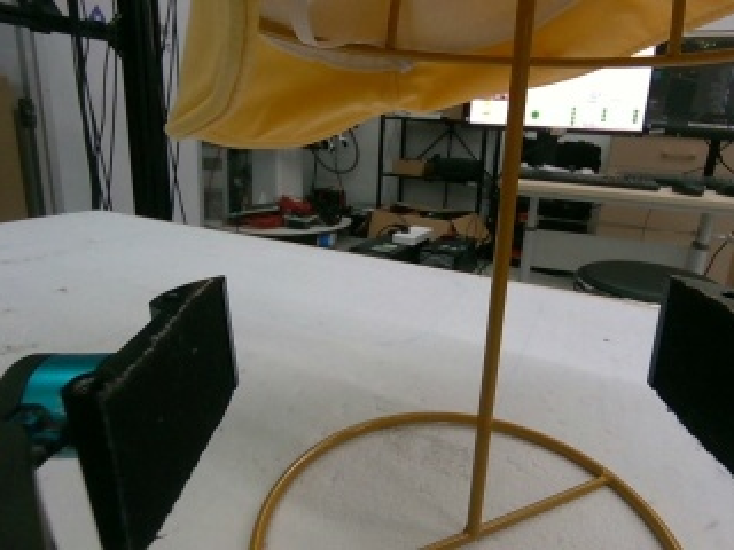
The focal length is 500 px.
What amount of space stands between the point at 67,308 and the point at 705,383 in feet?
1.392

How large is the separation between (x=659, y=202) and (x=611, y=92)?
48.9 cm

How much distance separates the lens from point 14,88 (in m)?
1.667

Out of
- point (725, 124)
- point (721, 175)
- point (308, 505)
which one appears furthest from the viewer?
point (721, 175)

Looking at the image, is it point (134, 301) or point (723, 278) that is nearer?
point (134, 301)

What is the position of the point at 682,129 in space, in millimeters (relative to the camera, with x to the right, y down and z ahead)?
(1039, -480, 1584)

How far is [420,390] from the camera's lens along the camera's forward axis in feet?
0.964

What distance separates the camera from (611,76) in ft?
5.198

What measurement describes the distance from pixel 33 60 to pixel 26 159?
0.319m

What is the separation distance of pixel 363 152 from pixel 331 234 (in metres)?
0.737

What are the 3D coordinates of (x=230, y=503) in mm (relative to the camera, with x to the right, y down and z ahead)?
(-55, 93, 204)

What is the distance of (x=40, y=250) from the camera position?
0.539 meters

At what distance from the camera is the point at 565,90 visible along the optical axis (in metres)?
1.646

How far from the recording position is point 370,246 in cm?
178.6

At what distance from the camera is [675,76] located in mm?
1565

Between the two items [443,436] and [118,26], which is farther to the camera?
[118,26]

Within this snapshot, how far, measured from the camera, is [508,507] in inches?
8.08

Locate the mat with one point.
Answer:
(306, 310)
